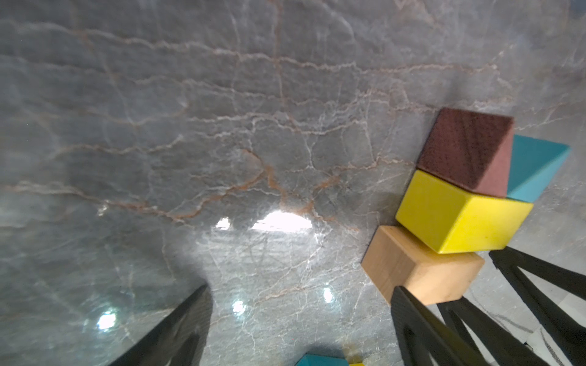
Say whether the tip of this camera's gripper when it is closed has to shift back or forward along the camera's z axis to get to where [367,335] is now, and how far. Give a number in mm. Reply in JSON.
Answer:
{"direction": "forward", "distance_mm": 54}

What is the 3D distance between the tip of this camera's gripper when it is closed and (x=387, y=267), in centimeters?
4.5

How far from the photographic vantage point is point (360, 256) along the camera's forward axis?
10.8cm

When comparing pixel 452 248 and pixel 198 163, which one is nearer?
pixel 198 163

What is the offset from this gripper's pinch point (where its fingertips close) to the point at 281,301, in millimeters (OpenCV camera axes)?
(-9, 6, 7)

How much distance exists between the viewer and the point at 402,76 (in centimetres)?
7.4

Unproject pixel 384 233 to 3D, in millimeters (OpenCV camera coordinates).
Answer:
(42, 24, 100)

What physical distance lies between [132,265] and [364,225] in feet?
0.308

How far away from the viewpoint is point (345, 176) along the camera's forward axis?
8.4cm

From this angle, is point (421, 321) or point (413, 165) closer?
point (421, 321)

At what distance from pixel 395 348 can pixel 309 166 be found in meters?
0.191

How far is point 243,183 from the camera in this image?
0.234 feet

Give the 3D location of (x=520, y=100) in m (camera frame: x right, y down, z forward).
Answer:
(0.109, -0.037, 0.099)

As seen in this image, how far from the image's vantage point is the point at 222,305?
0.295 ft

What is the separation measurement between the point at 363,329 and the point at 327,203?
0.110 m

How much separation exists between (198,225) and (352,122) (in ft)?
0.214

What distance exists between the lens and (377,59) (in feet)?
0.225

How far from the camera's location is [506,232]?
0.330 ft

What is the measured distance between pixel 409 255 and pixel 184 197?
0.093 m

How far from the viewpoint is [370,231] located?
4.04 inches

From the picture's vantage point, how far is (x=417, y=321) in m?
0.071

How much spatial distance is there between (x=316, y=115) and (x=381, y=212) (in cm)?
5.7

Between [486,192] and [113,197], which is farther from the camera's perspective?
[486,192]

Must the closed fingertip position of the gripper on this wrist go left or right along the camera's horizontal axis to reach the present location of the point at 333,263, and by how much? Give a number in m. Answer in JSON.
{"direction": "right", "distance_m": 0.018}

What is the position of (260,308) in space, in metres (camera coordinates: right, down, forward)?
(-0.018, 0.058, 0.099)
